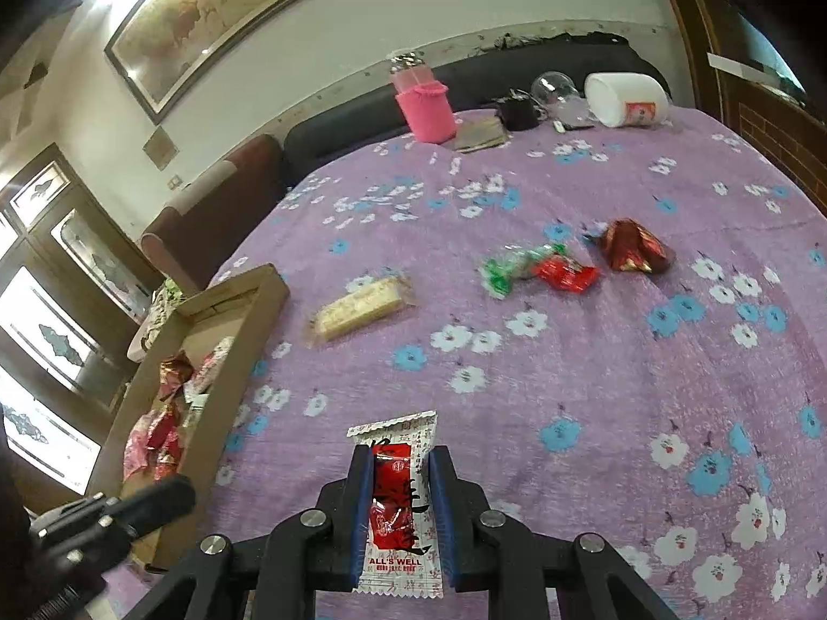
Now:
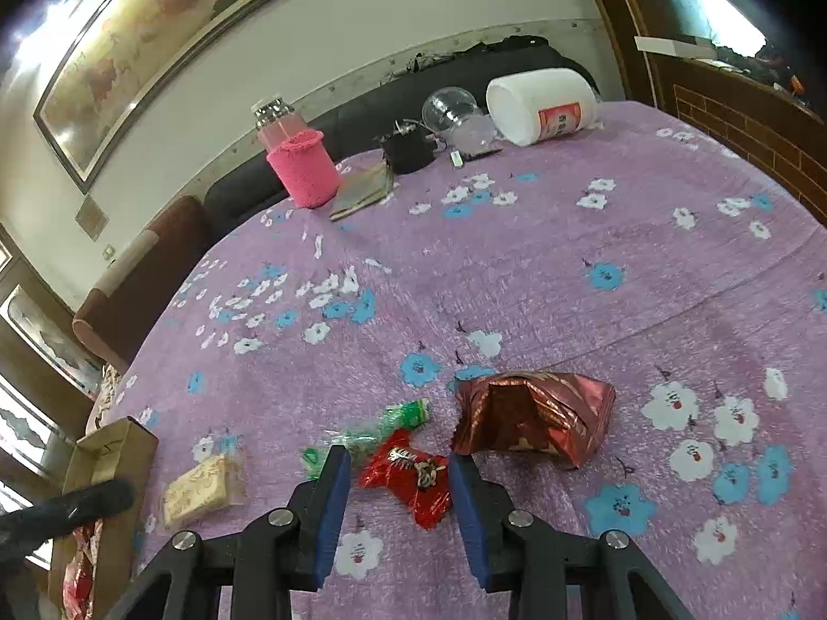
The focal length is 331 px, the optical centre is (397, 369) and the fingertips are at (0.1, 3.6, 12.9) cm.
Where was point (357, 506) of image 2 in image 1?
[524, 297]
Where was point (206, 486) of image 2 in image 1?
[378, 297]
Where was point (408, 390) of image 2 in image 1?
[552, 240]
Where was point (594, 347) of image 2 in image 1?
[661, 235]
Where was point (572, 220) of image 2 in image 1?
[646, 176]
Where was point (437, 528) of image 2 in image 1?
[588, 298]
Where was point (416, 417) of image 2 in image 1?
[562, 251]
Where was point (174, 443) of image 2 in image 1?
[314, 289]
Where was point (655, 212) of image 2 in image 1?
[701, 182]
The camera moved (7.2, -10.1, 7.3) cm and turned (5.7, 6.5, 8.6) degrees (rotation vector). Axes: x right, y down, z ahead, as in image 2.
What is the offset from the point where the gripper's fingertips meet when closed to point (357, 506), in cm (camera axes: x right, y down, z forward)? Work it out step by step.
Match in image 1: (524, 297)
Lens distortion: too large to triangulate
Estimated depth ≈ 14.2 cm
Right of the camera ≈ -1.8 cm
Down from the camera ≈ 6.3 cm
Offset = (right, down, depth) − fingertips = (-1.8, 6.3, 14.2) − (0.1, 3.6, 12.9) = (-1.9, 2.7, 1.3) cm
Would closing now pinch that exact spot? no
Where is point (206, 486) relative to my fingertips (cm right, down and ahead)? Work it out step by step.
Match in image 1: (378, 297)
Lens distortion: too large to triangulate
Estimated depth ≈ 17.7 cm
Right of the camera ≈ -12.2 cm
Down from the camera ≈ 7.6 cm
Offset = (right, down, depth) − fingertips = (-12.2, 7.6, 17.7) − (0.1, 3.6, 12.9) = (-12.3, 4.0, 4.8) cm
Would closing now pinch that exact spot? no
